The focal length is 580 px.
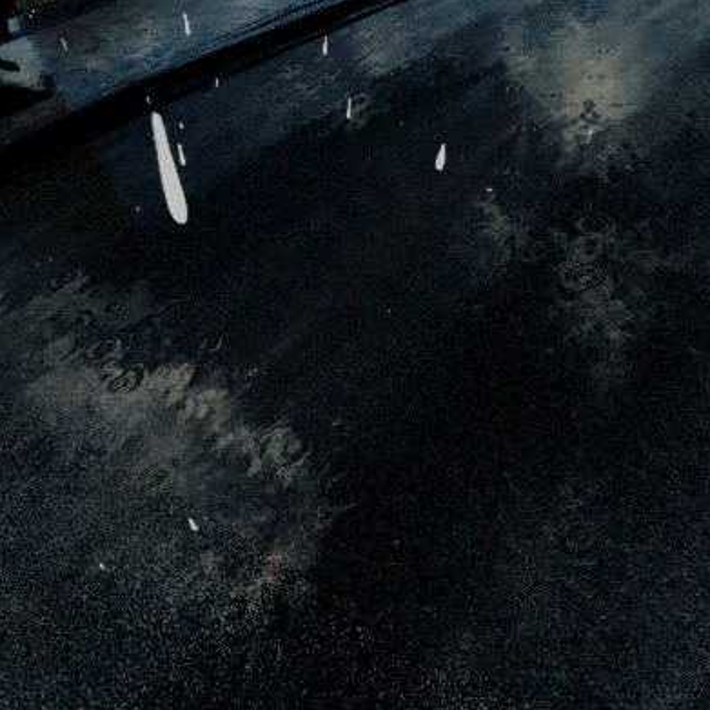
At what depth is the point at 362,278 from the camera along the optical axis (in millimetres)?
4934

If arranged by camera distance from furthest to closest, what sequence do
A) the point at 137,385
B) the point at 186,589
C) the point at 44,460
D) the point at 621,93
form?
1. the point at 621,93
2. the point at 137,385
3. the point at 44,460
4. the point at 186,589

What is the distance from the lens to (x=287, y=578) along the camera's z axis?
3245mm

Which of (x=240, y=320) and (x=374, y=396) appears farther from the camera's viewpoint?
(x=240, y=320)

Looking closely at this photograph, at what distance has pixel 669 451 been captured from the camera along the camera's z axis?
319 centimetres

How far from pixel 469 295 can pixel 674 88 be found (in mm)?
4303

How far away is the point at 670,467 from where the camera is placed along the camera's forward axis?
312cm

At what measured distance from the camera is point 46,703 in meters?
3.12

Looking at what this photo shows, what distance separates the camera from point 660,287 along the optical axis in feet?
13.4

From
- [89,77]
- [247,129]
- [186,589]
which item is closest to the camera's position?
[186,589]

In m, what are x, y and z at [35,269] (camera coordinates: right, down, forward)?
(-3.06, -0.86, 6.11)

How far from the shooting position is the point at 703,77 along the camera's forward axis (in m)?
6.30

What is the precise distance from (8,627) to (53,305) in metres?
2.97

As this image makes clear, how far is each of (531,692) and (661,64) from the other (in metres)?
7.38

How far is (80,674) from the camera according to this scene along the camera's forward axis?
318 cm

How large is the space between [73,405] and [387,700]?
3.10 meters

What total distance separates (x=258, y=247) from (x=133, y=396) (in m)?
1.84

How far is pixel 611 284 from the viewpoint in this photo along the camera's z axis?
167 inches

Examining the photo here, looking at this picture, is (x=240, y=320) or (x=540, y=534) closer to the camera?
(x=540, y=534)

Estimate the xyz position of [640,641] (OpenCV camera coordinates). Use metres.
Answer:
(1.32, 1.31, 2.60)

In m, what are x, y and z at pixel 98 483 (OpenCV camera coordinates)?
(-1.59, 0.80, 4.01)

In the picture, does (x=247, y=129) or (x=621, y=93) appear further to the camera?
(x=247, y=129)

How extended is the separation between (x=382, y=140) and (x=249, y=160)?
5.21ft
